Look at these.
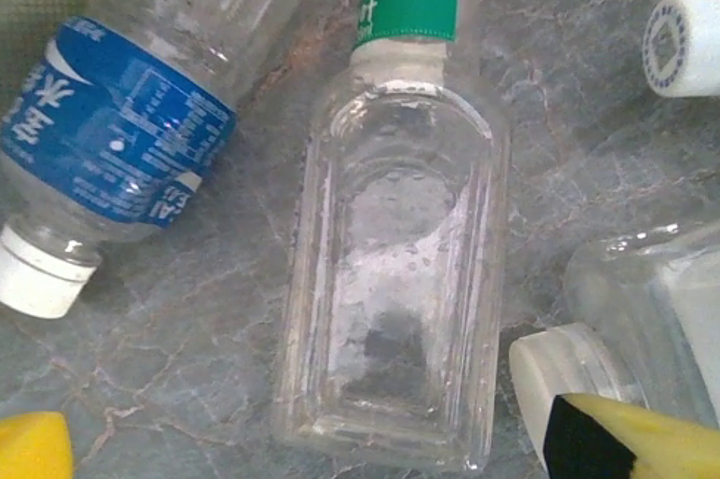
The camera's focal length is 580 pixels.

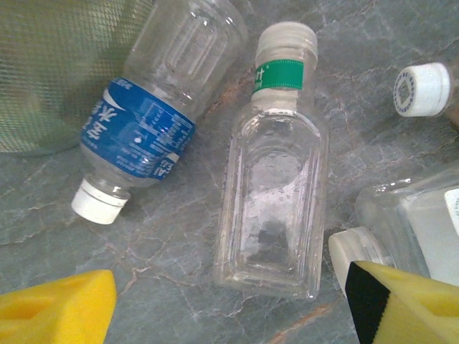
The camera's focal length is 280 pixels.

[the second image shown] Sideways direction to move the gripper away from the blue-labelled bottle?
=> Right.
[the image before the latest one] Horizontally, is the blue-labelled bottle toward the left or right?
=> Left.
